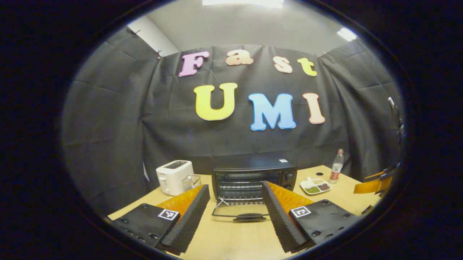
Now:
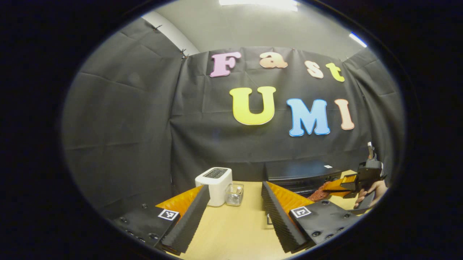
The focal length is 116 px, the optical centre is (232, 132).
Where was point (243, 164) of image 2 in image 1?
[206, 158]
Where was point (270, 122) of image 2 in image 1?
[231, 117]
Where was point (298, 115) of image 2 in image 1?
[260, 109]
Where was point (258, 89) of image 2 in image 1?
[220, 85]
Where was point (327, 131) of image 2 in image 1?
[293, 125]
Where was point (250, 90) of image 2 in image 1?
[212, 87]
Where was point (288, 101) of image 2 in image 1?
[249, 96]
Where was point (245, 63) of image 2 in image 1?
[212, 61]
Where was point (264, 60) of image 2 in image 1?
[231, 58]
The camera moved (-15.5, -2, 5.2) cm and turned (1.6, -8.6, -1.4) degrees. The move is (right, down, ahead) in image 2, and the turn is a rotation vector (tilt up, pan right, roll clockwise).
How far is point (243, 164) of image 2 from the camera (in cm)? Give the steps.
In image 1: (206, 158)
Lens distortion: too large to triangulate
Depth ≈ 79.9 cm
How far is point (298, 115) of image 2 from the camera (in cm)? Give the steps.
In image 1: (260, 109)
Lens distortion: too large to triangulate
Depth ≈ 75.5 cm
